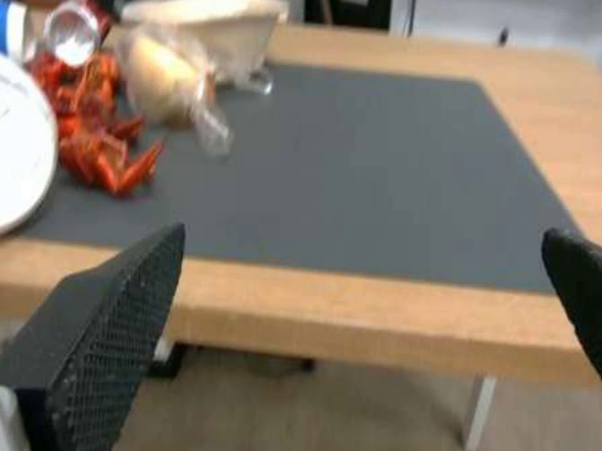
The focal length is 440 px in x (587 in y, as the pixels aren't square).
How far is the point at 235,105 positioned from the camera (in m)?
0.47

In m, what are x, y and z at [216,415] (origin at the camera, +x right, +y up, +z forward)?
(-0.207, -0.353, 1.092)

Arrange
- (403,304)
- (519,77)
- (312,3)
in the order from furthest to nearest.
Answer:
(312,3) > (519,77) > (403,304)

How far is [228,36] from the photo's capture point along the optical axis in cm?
46.6

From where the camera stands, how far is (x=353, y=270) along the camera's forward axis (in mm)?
261

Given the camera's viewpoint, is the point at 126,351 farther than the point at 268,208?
No

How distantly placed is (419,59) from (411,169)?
1.116 feet

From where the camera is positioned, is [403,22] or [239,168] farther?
[403,22]

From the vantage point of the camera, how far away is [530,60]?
26.70 inches

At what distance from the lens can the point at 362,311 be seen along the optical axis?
0.23 m

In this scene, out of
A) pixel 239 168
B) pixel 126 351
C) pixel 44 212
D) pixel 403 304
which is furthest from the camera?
pixel 239 168

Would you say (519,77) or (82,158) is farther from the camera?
(519,77)

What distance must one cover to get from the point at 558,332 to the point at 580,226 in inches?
4.29

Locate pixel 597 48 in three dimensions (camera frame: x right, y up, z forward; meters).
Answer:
(1.894, 0.847, 2.642)

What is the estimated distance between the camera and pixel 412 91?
1.749 ft

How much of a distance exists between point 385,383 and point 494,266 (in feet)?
3.18

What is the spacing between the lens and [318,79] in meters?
0.56

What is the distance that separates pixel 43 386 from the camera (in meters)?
0.07

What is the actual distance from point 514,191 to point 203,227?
0.24 metres

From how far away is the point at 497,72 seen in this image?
0.61 m

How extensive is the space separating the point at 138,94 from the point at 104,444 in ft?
1.19

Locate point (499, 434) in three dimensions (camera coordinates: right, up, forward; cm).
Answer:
(49.6, -39.3, 106.2)
